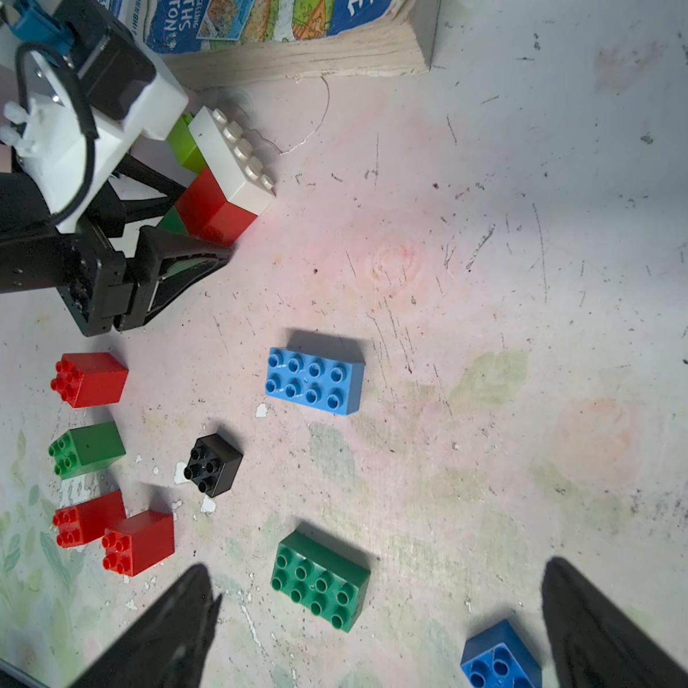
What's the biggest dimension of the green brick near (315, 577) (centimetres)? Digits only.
6.5
